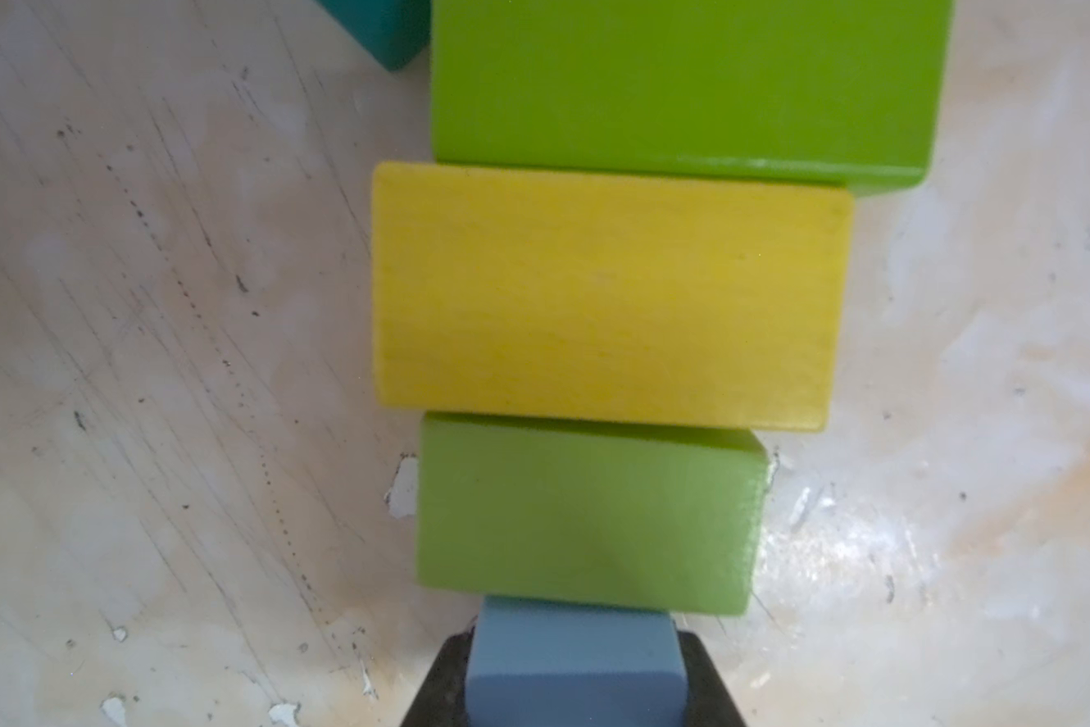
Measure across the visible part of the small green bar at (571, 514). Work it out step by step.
Physical size ≈ 4.8 cm
Edges: (416, 505), (760, 525)
Apparent size = √((760 − 416)² + (525 − 505)²) = 345 px
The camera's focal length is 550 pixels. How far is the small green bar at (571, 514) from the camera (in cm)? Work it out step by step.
Distance = focal length × physical size / apparent size = 550 × 4.8 / 345 = 7.7 cm
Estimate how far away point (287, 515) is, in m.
0.105
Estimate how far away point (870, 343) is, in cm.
9.8
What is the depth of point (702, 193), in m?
0.065
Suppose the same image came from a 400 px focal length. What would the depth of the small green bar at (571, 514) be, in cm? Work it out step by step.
Distance = focal length × physical size / apparent size = 400 × 4.8 / 345 = 5.6 cm
